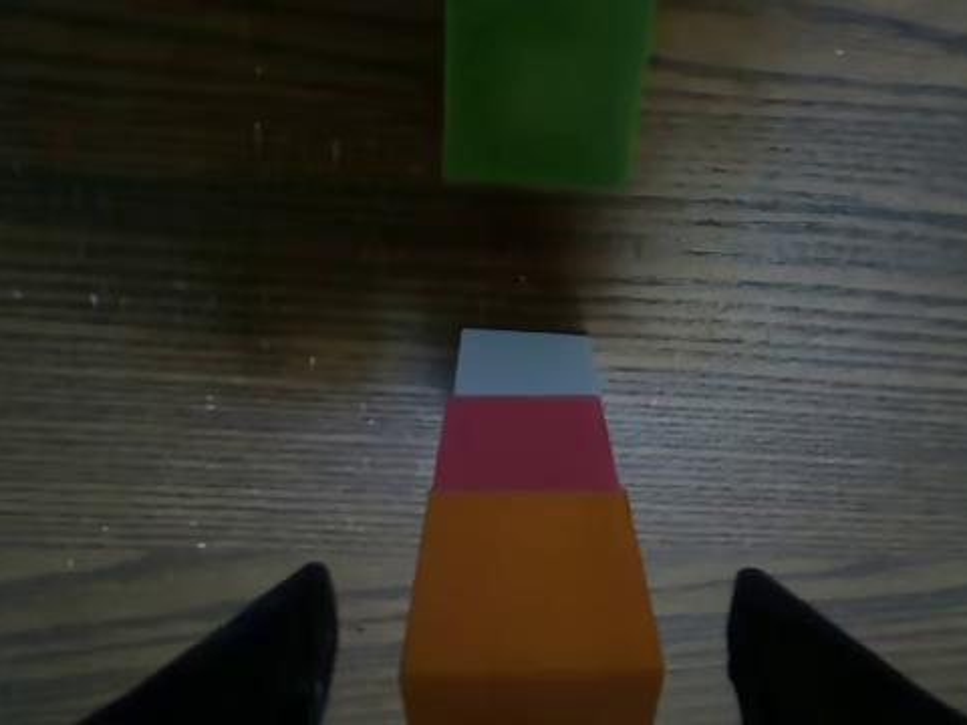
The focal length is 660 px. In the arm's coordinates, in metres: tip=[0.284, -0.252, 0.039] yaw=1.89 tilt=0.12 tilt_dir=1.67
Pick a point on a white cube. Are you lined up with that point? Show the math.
White cube: pixel (526, 363)
Where the gripper would land: (518, 419)
Error right in the image ≈ 0.002 m
Error up in the image ≈ 0.021 m
Image right, in the arm's axes = (cos(yaw), sin(yaw)) = (cos(1.89), sin(1.89)) = (-0.314, 0.949)
Image up, in the arm's axes = (-sin(yaw), cos(yaw)) = (-0.949, -0.314)
Move = error right × image right + error up × image up = 0.002 × (-0.314, 0.949) + 0.021 × (-0.949, -0.314) = (-0.021, -0.005) m
Goal = tip + move = (0.284, -0.252) + (-0.021, -0.005) = (0.263, -0.257) m
Distance to move = √((-0.021)² + (-0.005)²) = 0.022 m
Lined up (within 0.02 m)? 0.022 ≥ 0.02, so no
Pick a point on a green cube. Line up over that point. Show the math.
Green cube: pixel (544, 91)
Where the gripper would land: (518, 419)
Error right in the image ≈ 0.005 m
Error up in the image ≈ 0.068 m
Image right, in the arm's axes = (cos(yaw), sin(yaw)) = (cos(1.89), sin(1.89)) = (-0.314, 0.949)
Image up, in the arm's axes = (-sin(yaw), cos(yaw)) = (-0.949, -0.314)
Move = error right × image right + error up × image up = 0.005 × (-0.314, 0.949) + 0.068 × (-0.949, -0.314) = (-0.066, -0.017) m
Goal = tip + move = (0.284, -0.252) + (-0.066, -0.017) = (0.218, -0.269) m
Distance to move = √((-0.066)² + (-0.017)²) = 0.068 m
Lined up to begin with (within 0.02 m)? 0.068 ≥ 0.02, so no
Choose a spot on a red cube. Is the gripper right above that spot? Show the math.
Red cube: pixel (526, 444)
Where the gripper would land: (518, 419)
Error right in the image ≈ 0.001 m
Error up in the image ≈ 0.022 m (measured in the arm's xy plane; from this camera angle, the point appears below the landing spot)
Image right, in the arm's axes = (cos(yaw), sin(yaw)) = (cos(1.89), sin(1.89)) = (-0.314, 0.949)
Image up, in the arm's axes = (-sin(yaw), cos(yaw)) = (-0.949, -0.314)
Move = error right × image right + error up × image up = 0.001 × (-0.314, 0.949) + 0.022 × (-0.949, -0.314) = (-0.021, -0.006) m
Goal = tip + move = (0.284, -0.252) + (-0.021, -0.006) = (0.263, -0.258) m
Distance to move = √((-0.021)² + (-0.006)²) = 0.022 m
Lined up (within 0.02 m)? 0.022 ≥ 0.02, so no
